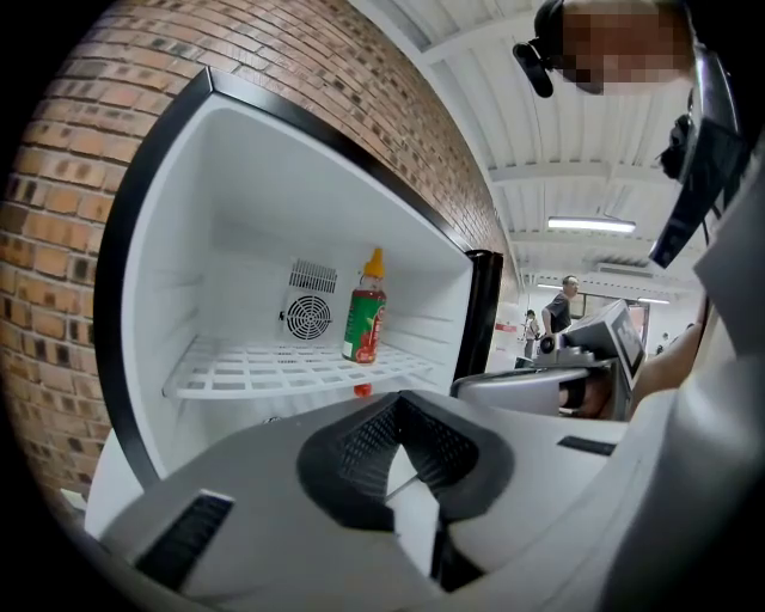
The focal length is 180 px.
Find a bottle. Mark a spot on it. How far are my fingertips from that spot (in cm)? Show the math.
Where the fingertips would meet: at (406, 385), depth ≈ 11.0 cm
Bottle: at (367, 298), depth ≈ 25.6 cm
Ahead = object depth - fingertip depth = 25.6 - 11.0 = 14.6 cm
Right of the fingertips ≈ -4.6 cm
Down from the fingertips ≈ -6.0 cm
Total distance = √(ahead² + right² + down²) = √(14.6² + (-4.6)² + (-6.0)²) = 16.4 cm
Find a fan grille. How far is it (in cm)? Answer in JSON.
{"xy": [308, 317], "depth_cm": 33.1}
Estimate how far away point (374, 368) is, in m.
0.245
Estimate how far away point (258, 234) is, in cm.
24.6
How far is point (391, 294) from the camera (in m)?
0.388
